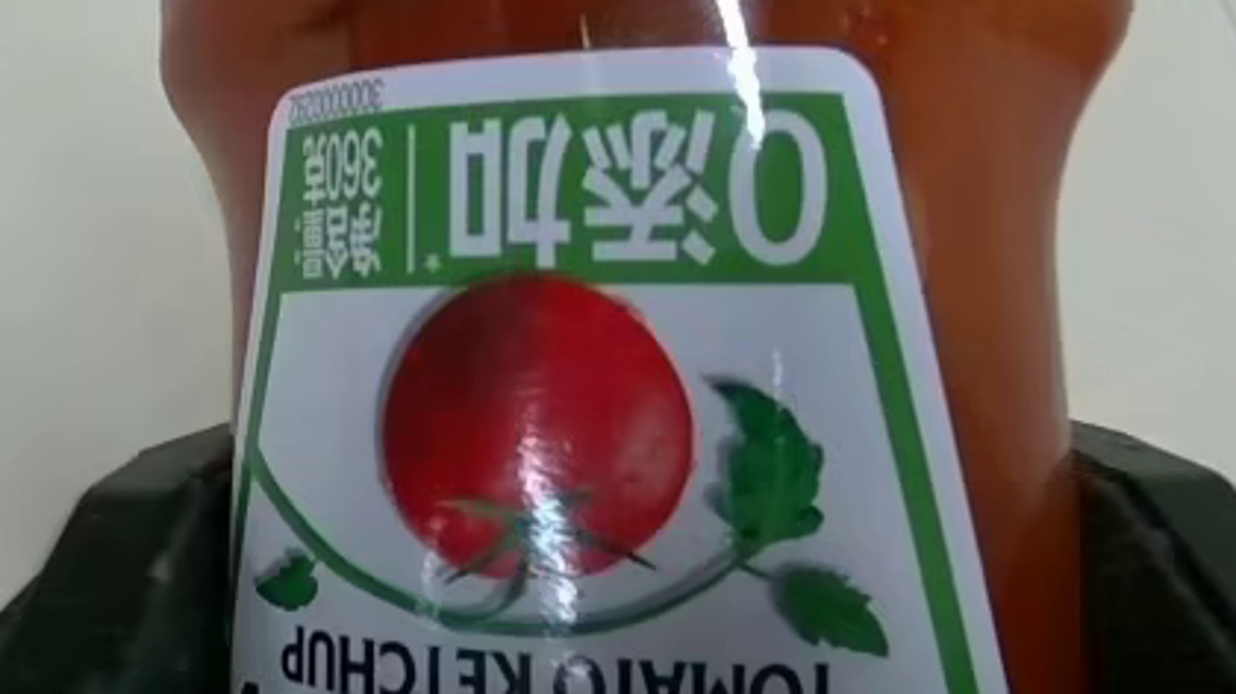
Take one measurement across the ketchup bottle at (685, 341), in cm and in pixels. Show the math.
Real span ≈ 4.9 cm
Edges: (239, 341), (1057, 341)
Apparent span = 1057 − 239 = 818 px
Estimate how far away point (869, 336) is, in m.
0.06
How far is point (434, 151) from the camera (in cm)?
6.4
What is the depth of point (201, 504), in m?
0.07
